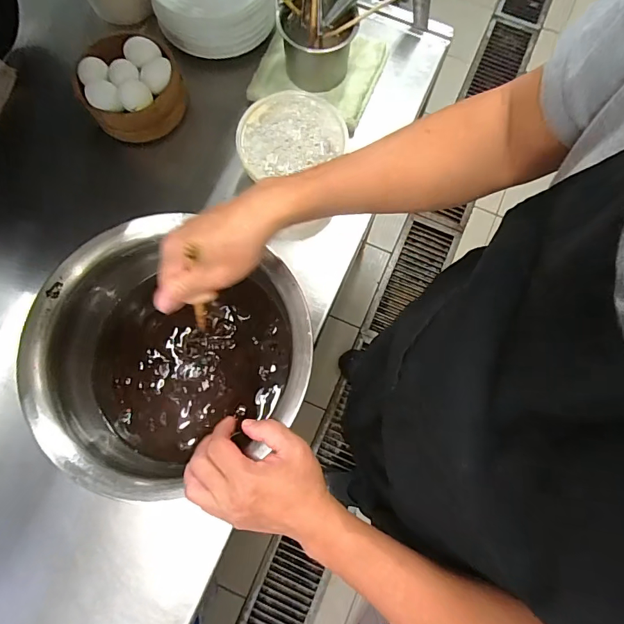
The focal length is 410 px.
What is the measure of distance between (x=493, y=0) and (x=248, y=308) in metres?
2.07

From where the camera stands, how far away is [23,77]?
2.165 ft

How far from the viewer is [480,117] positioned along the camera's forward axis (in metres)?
0.35

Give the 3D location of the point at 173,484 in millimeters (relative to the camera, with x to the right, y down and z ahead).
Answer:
(-133, 166, 400)

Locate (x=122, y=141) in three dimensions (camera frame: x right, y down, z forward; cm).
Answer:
(-29.3, -26.3, 64.7)

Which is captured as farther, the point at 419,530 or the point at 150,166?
the point at 150,166

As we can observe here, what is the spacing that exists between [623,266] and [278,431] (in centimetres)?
30.3

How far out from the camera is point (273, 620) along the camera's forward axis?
1.25 m

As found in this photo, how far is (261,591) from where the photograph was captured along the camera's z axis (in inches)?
50.09

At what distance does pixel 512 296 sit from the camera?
27.5 centimetres

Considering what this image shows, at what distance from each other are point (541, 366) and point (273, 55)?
0.64 metres

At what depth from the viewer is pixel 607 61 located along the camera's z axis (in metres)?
0.26

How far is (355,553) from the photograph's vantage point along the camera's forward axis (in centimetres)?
36.2

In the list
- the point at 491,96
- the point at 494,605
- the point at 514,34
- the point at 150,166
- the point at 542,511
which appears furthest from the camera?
the point at 514,34

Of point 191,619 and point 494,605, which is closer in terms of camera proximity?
point 494,605

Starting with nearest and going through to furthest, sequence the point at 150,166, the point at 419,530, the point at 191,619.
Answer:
the point at 419,530 → the point at 191,619 → the point at 150,166

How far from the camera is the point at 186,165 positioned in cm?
67.0

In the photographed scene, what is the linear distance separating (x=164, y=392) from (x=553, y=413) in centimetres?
42.5

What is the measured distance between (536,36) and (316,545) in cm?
216.5

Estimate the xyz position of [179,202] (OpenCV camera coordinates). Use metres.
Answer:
(-0.214, -0.175, 0.671)

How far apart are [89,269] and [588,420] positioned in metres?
0.47

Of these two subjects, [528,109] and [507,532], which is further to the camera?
[528,109]

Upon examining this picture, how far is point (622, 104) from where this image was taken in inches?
9.34
